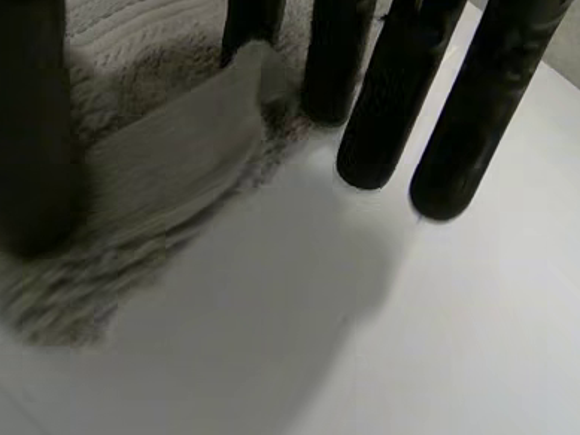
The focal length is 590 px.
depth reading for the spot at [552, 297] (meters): 0.22
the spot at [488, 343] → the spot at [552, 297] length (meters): 0.05
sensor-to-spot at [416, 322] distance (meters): 0.18
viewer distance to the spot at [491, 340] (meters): 0.19
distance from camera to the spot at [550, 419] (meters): 0.18
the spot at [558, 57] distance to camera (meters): 0.53
